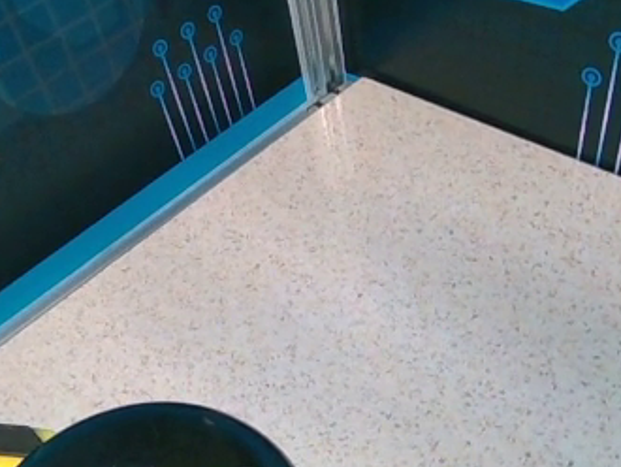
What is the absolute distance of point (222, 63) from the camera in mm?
820

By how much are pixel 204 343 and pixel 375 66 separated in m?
0.408

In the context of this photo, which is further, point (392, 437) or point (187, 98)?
point (187, 98)

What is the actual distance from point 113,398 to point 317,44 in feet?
1.595

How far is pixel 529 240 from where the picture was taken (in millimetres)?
667

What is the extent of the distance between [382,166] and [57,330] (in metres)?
0.360

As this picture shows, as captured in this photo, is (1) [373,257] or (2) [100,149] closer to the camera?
(1) [373,257]

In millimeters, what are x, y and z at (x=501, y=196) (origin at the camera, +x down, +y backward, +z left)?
(-33, -710, -173)

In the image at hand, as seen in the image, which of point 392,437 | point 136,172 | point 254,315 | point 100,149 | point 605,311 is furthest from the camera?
point 136,172

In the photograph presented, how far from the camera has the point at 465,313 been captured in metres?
0.621

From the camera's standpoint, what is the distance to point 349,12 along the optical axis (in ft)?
2.791

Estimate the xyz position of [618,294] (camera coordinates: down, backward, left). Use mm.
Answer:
(49, -614, -239)

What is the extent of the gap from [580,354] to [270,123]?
1.433 feet

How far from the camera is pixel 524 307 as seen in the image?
617mm

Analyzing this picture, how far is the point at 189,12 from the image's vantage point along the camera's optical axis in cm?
75.9

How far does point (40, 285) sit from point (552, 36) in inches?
21.15

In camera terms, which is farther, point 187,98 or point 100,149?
point 187,98

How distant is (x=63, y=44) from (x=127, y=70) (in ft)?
0.258

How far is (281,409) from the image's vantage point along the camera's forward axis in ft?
1.895

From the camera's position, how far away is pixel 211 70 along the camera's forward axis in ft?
2.670

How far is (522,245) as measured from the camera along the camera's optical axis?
664 millimetres

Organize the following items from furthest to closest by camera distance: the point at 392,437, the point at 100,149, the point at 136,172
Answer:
the point at 136,172 → the point at 100,149 → the point at 392,437

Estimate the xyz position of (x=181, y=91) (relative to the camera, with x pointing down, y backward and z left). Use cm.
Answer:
(-15.4, -79.5, 14.0)
